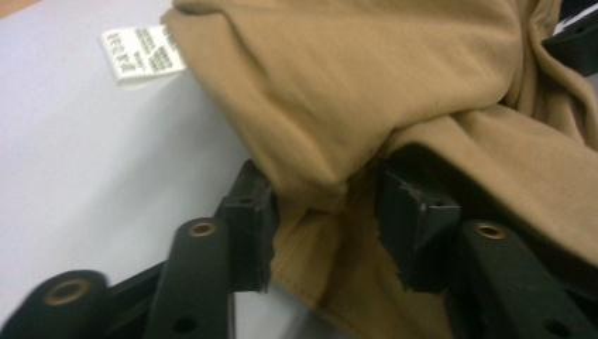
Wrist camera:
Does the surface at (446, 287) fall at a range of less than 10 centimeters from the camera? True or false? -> True.
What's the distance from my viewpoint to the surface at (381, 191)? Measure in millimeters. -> 93 millimeters.
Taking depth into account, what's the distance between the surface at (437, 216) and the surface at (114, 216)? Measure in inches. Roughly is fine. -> 5 inches.
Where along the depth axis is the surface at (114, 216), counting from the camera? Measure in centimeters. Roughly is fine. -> 13 centimeters.
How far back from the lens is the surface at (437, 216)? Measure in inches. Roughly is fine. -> 3 inches.
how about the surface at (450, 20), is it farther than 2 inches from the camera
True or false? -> True.
